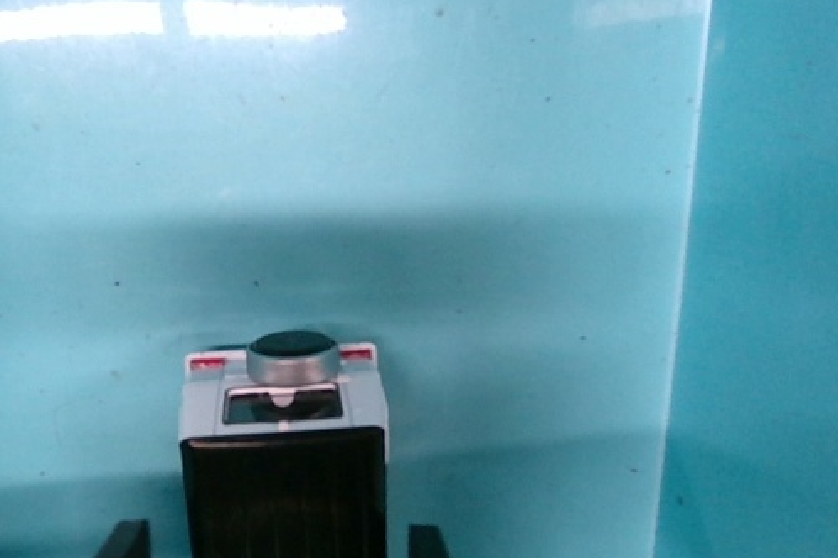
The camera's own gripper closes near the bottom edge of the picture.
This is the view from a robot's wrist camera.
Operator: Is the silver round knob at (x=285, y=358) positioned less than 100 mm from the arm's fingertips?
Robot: Yes.
